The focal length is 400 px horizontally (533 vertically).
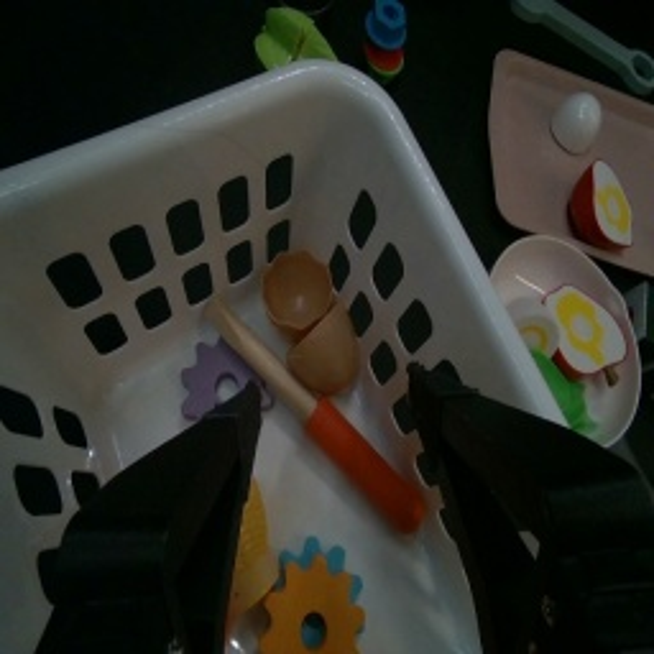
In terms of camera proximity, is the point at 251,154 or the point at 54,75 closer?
the point at 251,154

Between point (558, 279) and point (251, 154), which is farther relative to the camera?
point (558, 279)

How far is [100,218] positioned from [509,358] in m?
0.17

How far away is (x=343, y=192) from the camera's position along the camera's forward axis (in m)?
0.21

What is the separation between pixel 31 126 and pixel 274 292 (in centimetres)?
19.8

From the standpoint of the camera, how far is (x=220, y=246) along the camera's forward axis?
8.37 inches

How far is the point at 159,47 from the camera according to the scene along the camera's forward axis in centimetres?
31.5

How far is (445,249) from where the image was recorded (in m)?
0.17

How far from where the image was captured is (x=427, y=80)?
357 mm

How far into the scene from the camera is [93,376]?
0.704ft

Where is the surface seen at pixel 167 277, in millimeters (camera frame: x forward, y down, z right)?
(203, -20, -82)

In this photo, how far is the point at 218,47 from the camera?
32.6cm

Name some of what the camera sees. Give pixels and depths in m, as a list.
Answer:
- white basket (154, 157): 0.154 m

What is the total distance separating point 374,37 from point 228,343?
0.22 m

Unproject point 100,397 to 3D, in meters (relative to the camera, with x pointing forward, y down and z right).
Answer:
(0.223, 0.028, -0.128)

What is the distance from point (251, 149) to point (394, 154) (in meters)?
0.06

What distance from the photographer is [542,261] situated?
29.7 cm

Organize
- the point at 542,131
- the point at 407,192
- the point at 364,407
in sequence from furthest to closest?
the point at 542,131 → the point at 364,407 → the point at 407,192
